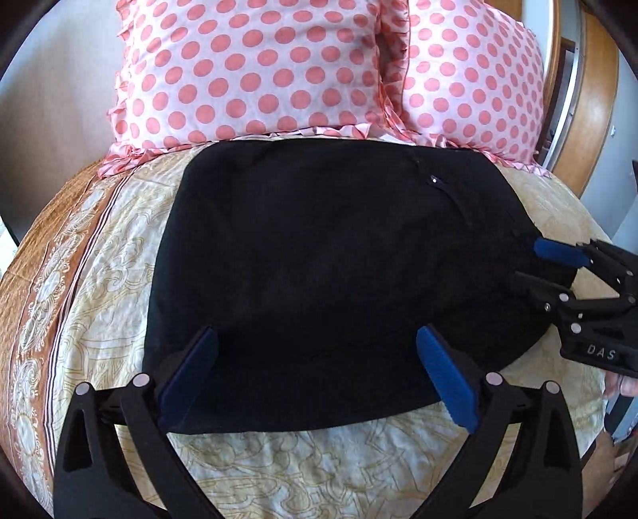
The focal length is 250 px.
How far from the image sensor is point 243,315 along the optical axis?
0.367ft

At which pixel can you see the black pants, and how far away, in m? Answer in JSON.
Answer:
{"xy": [330, 255], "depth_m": 0.137}

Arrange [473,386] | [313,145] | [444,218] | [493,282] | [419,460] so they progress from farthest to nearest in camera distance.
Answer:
[313,145], [444,218], [493,282], [419,460], [473,386]

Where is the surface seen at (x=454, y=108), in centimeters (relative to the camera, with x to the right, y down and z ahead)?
(23.4, -26.2, 31.3)

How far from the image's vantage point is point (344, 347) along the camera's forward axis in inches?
4.24

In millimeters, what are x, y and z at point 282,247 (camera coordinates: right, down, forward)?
(-21, -8, 139)

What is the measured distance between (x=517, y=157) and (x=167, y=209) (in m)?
0.620

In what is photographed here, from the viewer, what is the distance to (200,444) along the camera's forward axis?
0.084m

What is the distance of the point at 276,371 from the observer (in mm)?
103

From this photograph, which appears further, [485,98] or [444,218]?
[485,98]

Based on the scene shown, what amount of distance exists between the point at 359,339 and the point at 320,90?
1.068 ft

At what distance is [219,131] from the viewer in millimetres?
292

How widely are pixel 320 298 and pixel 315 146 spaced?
0.153 metres

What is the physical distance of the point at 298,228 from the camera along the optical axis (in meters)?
0.149

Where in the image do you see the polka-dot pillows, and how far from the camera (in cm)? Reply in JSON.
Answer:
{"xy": [255, 67], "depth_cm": 24.6}

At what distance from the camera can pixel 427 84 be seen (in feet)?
1.012

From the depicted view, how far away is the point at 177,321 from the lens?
10.4cm

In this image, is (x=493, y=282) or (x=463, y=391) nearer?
(x=463, y=391)

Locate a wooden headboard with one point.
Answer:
[598,100]

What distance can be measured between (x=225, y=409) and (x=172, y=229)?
0.364ft
